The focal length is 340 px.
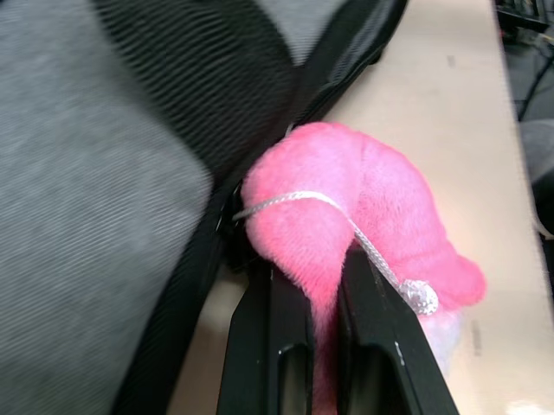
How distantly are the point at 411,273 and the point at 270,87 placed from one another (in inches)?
2.42

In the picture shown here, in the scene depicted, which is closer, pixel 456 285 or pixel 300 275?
pixel 300 275

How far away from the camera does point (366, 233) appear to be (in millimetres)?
93

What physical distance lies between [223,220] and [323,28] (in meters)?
0.068

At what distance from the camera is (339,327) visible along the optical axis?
0.065 meters

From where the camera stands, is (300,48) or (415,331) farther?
(300,48)

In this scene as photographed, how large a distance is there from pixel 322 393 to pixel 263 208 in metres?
0.040

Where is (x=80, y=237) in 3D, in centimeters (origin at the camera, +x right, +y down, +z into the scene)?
(-4.2, 0.7, 7.2)

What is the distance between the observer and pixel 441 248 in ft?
0.321

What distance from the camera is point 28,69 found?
8.2 cm

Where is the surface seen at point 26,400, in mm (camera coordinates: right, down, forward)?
(-49, 38, 65)

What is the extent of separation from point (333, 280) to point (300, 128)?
4.5 cm

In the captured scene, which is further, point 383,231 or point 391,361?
point 383,231

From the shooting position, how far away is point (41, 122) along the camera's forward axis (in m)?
0.079

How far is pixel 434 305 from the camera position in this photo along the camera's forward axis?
0.083 meters

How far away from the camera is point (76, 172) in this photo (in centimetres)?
7.6

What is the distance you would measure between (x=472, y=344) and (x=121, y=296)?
109mm

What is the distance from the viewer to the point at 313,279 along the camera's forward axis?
0.067m

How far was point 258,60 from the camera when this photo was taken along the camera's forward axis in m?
0.088

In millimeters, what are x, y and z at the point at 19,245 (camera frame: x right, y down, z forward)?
(-53, 8, 69)
